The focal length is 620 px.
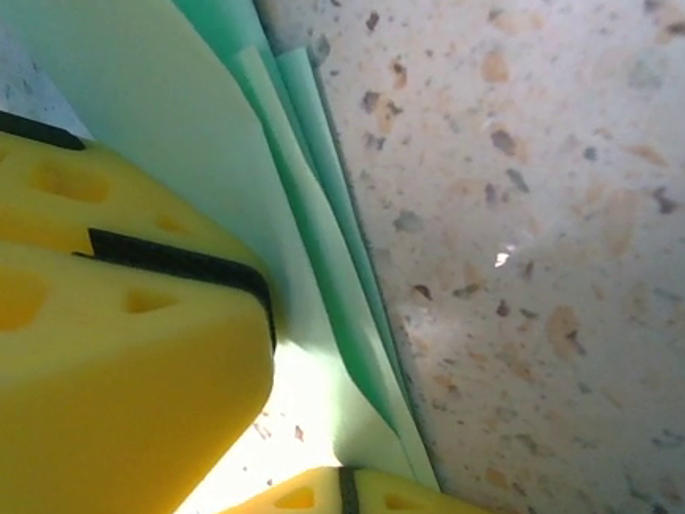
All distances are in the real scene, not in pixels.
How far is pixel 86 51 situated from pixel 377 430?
6.7 cm

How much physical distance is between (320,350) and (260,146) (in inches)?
1.08

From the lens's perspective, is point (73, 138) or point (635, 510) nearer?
point (635, 510)

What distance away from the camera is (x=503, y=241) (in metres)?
0.061

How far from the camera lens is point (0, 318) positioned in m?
0.061

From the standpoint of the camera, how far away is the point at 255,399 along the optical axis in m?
0.073

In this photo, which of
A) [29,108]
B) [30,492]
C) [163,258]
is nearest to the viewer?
[30,492]

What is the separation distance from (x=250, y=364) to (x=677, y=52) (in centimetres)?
5.1

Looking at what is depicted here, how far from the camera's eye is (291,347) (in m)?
0.086

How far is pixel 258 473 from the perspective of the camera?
11.2cm

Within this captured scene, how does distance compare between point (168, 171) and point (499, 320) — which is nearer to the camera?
point (499, 320)

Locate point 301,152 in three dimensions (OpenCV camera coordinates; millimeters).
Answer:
(-5, -12, 72)

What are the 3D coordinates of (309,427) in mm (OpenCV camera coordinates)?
(-5, 27, 96)

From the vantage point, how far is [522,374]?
0.066m

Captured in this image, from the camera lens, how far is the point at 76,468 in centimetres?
5.4

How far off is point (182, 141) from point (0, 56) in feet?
0.197

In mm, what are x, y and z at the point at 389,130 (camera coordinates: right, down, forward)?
(5, -13, 65)

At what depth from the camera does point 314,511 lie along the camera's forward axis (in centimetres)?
7.5

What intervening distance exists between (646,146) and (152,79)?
6.0 centimetres

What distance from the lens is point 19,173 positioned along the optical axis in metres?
0.078

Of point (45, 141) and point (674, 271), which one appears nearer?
point (674, 271)

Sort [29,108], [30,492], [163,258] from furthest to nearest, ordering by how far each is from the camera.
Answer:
[29,108], [163,258], [30,492]
